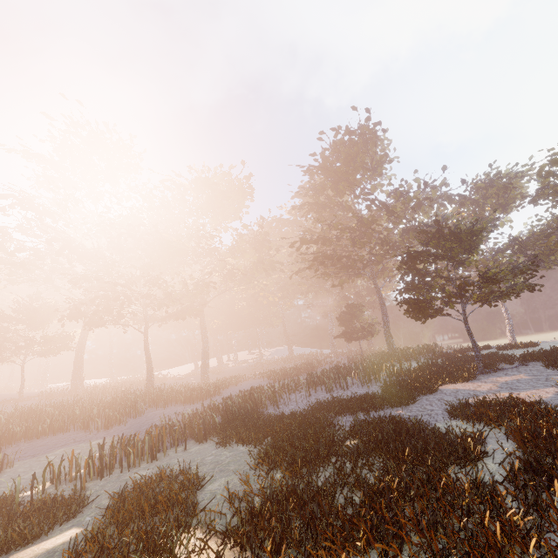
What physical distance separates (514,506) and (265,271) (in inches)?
1518

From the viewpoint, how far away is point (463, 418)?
879cm

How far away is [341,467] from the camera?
258 inches

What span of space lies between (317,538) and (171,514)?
3.72 m

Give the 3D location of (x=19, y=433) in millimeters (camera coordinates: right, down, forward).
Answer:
(-19625, 11709, 21109)

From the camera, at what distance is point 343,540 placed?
4551 millimetres

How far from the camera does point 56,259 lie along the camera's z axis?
3462 cm

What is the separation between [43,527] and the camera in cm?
689

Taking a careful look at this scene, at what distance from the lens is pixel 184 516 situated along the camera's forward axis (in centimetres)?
568

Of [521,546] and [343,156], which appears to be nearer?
[521,546]

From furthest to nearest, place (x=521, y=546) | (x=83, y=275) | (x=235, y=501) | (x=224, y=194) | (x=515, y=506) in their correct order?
(x=224, y=194) > (x=83, y=275) > (x=235, y=501) > (x=515, y=506) > (x=521, y=546)

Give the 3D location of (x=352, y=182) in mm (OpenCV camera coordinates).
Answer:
(8508, -11126, 32219)

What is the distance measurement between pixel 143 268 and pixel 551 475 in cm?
3648

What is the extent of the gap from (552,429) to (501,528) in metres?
4.07

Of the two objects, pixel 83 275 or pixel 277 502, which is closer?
pixel 277 502

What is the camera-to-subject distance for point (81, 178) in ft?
148

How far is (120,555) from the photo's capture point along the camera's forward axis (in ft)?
15.5

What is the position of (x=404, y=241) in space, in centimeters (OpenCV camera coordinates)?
(1348, -396, 2984)

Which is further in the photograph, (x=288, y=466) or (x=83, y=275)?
(x=83, y=275)

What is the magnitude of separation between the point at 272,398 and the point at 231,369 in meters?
40.4

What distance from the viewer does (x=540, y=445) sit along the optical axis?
232 inches

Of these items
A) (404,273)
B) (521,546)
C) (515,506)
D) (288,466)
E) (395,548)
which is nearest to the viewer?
(521,546)

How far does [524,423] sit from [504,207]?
1325 inches
